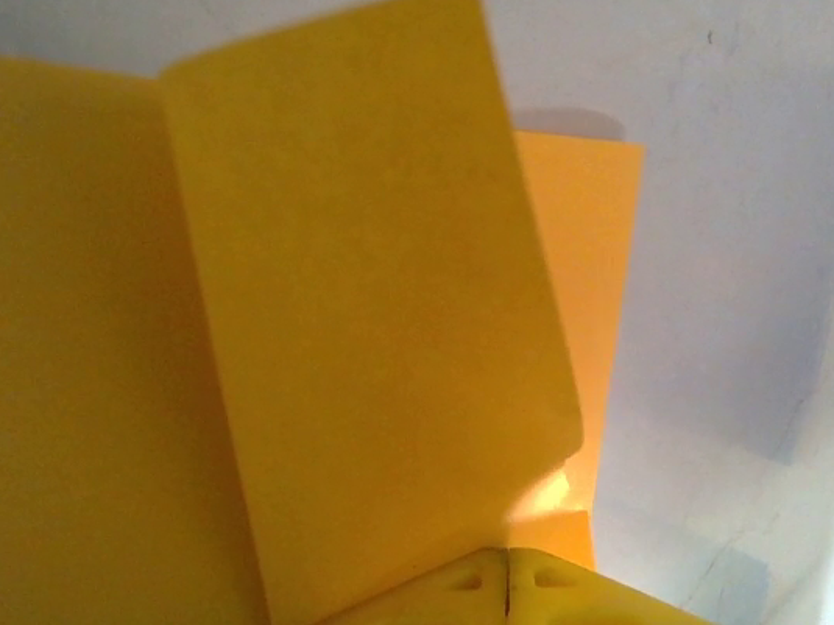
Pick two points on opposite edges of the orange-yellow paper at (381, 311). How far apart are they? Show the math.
Real size ≈ 6.3 cm
Opposite edges: (319, 20), (435, 564)
Size in the image = √((435 - 319)² + (564 - 20)²) = 556 px
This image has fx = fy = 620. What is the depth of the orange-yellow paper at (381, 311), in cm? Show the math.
Distance from the camera = focal length × real size / size in the image = 620 × 6.3 / 556 = 7.0 cm
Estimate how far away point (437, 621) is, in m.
0.071
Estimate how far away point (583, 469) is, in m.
0.104
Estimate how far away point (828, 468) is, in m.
0.243
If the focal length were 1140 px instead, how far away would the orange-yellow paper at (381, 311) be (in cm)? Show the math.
Distance from the camera = focal length × real size / size in the image = 1140 × 6.3 / 556 = 12.9 cm
